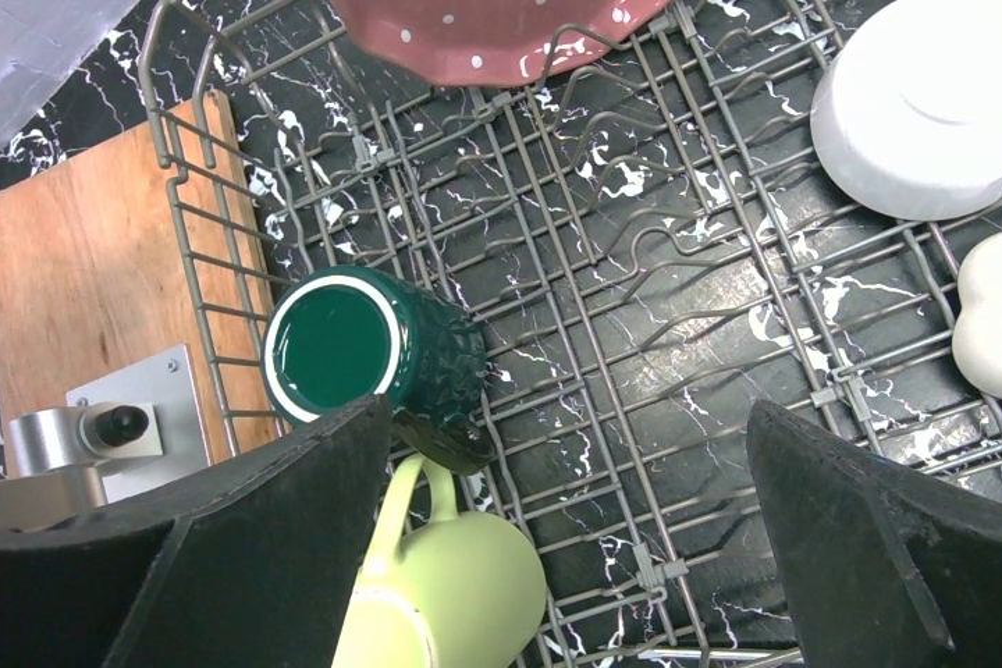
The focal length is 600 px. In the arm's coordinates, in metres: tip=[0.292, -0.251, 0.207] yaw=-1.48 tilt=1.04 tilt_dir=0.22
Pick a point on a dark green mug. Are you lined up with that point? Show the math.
Dark green mug: at (368, 337)
Where the gripper would land if it went straight down: (644, 422)
Offset right in the picture ≈ -0.113 m
Offset up in the picture ≈ 0.036 m
Picture right, in the arm's axes = (cos(yaw), sin(yaw)) = (cos(-1.48), sin(-1.48)) = (0.091, -0.996)
Picture up, in the arm's axes = (-sin(yaw), cos(yaw)) = (0.996, 0.091)
Move = offset right × picture right + offset up × picture up = -0.113 × (0.091, -0.996) + 0.036 × (0.996, 0.091) = (0.026, 0.116) m
New position = tip + move = (0.292, -0.251) + (0.026, 0.116) = (0.318, -0.135) m
Length of the move = √(0.026² + 0.116²) = 0.119 m
Lined up (within 0.02 m)? 0.119 ≥ 0.02, so no
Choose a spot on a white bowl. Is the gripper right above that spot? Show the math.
White bowl: at (941, 91)
Where the gripper would land if it went straight down: (644, 422)
Offset right in the picture ≈ 0.138 m
Offset up in the picture ≈ 0.141 m
Picture right, in the arm's axes = (cos(yaw), sin(yaw)) = (cos(-1.48), sin(-1.48)) = (0.091, -0.996)
Picture up, in the arm's axes = (-sin(yaw), cos(yaw)) = (0.996, 0.091)
Move = offset right × picture right + offset up × picture up = 0.138 × (0.091, -0.996) + 0.141 × (0.996, 0.091) = (0.153, -0.125) m
New position = tip + move = (0.292, -0.251) + (0.153, -0.125) = (0.445, -0.376) m
Length of the move = √(0.153² + (-0.125)²) = 0.198 m
Lined up (within 0.02 m)? 0.198 ≥ 0.02, so no
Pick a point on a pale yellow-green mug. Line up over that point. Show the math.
Pale yellow-green mug: at (450, 587)
Where the gripper would land if it went straight down: (644, 422)
Offset right in the picture ≈ -0.073 m
Offset up in the picture ≈ -0.070 m
Picture right, in the arm's axes = (cos(yaw), sin(yaw)) = (cos(-1.48), sin(-1.48)) = (0.091, -0.996)
Picture up, in the arm's axes = (-sin(yaw), cos(yaw)) = (0.996, 0.091)
Move = offset right × picture right + offset up × picture up = -0.073 × (0.091, -0.996) + (-0.070) × (0.996, 0.091) = (-0.076, 0.066) m
New position = tip + move = (0.292, -0.251) + (-0.076, 0.066) = (0.216, -0.185) m
Length of the move = √((-0.076)² + 0.066²) = 0.101 m
Already lined up (within 0.02 m)? 0.101 ≥ 0.02, so no
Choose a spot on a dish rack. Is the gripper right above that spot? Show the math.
Dish rack: at (606, 201)
Where the gripper would land if it went straight down: (644, 422)
Offset right in the picture ≈ -0.019 m
Offset up in the picture ≈ 0.128 m
Picture right, in the arm's axes = (cos(yaw), sin(yaw)) = (cos(-1.48), sin(-1.48)) = (0.091, -0.996)
Picture up, in the arm's axes = (-sin(yaw), cos(yaw)) = (0.996, 0.091)
Move = offset right × picture right + offset up × picture up = -0.019 × (0.091, -0.996) + 0.128 × (0.996, 0.091) = (0.126, 0.031) m
New position = tip + move = (0.292, -0.251) + (0.126, 0.031) = (0.418, -0.220) m
Length of the move = √(0.126² + 0.031²) = 0.130 m
Lined up (within 0.02 m)? 0.130 ≥ 0.02, so no
